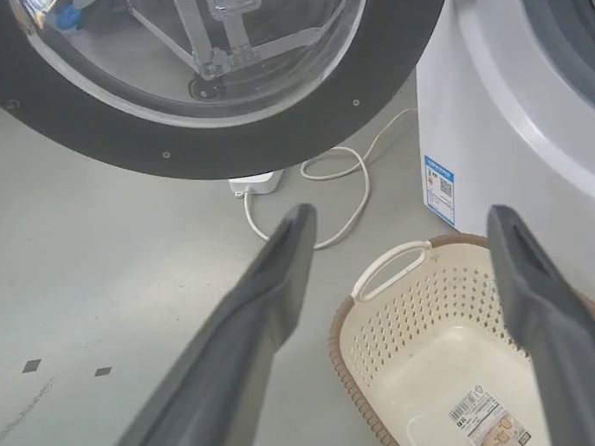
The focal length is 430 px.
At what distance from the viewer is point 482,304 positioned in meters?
0.525

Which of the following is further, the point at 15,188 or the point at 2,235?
the point at 15,188

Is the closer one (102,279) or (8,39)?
(8,39)

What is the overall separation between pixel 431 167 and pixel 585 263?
274 mm

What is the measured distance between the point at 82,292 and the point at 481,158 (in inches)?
27.29

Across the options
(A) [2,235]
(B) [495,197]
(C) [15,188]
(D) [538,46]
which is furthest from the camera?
(C) [15,188]

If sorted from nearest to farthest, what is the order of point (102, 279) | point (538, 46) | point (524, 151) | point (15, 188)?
point (538, 46), point (524, 151), point (102, 279), point (15, 188)

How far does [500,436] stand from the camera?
1.494 feet

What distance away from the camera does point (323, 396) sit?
0.559 m

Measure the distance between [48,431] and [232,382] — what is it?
677 mm

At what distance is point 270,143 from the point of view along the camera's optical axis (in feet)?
1.562

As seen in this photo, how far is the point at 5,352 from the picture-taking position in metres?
0.748

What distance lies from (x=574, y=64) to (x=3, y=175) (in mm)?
1306

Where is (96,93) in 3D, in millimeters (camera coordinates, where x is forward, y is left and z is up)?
(406, 174, 115)

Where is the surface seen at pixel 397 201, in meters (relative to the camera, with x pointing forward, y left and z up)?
(0.789, -0.189, 0.040)

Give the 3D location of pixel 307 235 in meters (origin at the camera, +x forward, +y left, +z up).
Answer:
(0.103, -0.002, -0.003)

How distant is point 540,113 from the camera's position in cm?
41.1

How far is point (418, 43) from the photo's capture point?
0.420 meters

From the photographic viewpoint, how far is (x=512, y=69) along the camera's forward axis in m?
0.421

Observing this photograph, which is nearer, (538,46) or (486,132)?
(538,46)

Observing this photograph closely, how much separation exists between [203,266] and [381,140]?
0.469 m

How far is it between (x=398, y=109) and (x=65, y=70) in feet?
2.648

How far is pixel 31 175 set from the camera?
46.23 inches
